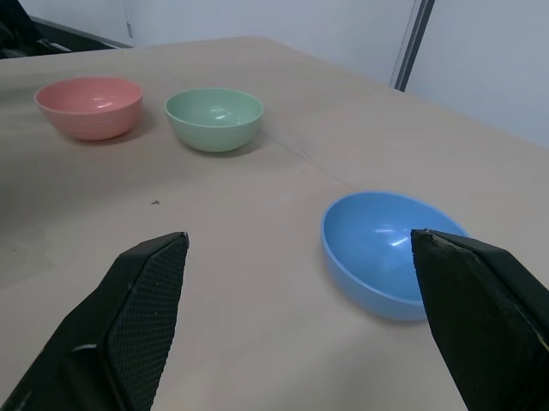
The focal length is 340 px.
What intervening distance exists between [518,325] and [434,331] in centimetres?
2.9

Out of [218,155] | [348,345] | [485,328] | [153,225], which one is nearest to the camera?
[485,328]

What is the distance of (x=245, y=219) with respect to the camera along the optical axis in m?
0.354

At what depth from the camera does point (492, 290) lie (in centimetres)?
6.5

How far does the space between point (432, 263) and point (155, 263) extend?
6.9 cm

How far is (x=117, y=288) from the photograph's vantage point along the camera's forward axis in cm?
6.6

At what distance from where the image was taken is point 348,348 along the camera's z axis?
0.249m

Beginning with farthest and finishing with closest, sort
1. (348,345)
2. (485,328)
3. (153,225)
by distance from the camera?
(153,225) → (348,345) → (485,328)

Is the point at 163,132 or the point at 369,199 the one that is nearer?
the point at 369,199

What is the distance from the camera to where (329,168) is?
0.456 metres

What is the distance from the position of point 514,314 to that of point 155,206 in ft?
1.114

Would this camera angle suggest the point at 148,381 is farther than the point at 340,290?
No

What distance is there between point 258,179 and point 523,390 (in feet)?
1.199

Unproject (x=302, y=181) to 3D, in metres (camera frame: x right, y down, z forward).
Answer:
(0.042, -0.029, 0.423)

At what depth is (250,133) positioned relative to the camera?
16.91 inches

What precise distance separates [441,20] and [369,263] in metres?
0.830

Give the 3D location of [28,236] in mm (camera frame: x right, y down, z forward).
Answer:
(-223, 31, 311)

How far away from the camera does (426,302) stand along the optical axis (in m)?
0.089

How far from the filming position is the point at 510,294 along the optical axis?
0.207 feet

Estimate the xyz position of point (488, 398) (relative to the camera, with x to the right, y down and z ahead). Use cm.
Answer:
(4.3, 3.9, 6.5)

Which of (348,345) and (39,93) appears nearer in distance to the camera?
(348,345)

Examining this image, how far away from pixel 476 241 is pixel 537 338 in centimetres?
2.9

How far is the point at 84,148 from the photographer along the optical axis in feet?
1.395
